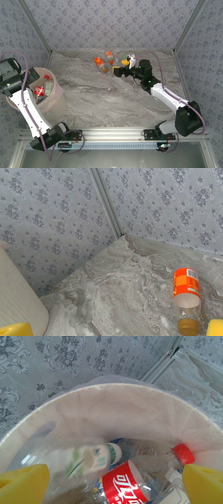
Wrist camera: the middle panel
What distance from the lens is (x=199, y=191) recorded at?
1.532ft

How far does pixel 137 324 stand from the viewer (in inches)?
16.27

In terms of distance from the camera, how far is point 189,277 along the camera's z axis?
393 millimetres

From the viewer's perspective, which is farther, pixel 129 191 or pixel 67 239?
pixel 67 239

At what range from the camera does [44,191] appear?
664 millimetres

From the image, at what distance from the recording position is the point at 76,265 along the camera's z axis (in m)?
0.802

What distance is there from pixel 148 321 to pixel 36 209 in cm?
54.0

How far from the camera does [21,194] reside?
24.50 inches

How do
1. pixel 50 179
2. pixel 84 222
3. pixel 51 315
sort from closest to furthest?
1. pixel 51 315
2. pixel 50 179
3. pixel 84 222

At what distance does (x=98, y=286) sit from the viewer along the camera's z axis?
0.587m

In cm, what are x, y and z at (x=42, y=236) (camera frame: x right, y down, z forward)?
(-26.3, -5.9, 69.1)

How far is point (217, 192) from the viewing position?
0.431m

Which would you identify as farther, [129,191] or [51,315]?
[129,191]

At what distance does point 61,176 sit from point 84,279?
1.295 feet

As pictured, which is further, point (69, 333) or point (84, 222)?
point (84, 222)

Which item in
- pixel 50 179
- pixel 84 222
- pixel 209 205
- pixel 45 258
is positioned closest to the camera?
pixel 209 205

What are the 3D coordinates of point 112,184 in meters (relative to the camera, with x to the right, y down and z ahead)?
(0.005, -0.271, 0.735)

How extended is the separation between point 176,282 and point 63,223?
0.509m

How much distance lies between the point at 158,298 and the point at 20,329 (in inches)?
16.30

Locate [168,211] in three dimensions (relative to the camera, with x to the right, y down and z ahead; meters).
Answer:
(0.188, -0.132, 0.585)

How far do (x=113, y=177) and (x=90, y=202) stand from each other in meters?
0.142

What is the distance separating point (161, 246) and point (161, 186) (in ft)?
0.676

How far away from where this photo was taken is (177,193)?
0.523 m
